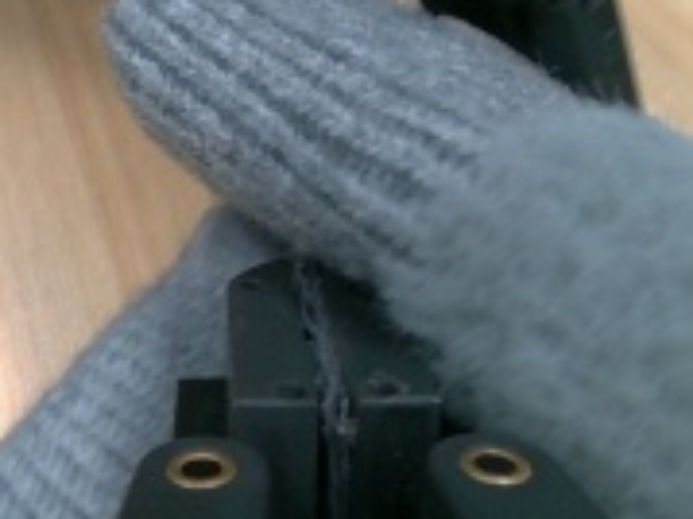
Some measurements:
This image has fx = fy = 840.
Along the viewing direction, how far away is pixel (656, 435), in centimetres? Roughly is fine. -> 8 centimetres.
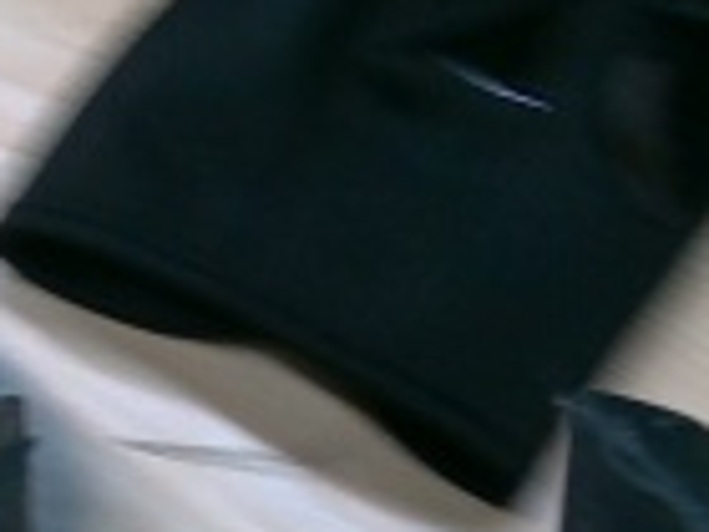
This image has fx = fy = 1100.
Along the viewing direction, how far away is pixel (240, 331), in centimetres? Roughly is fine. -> 16 centimetres.
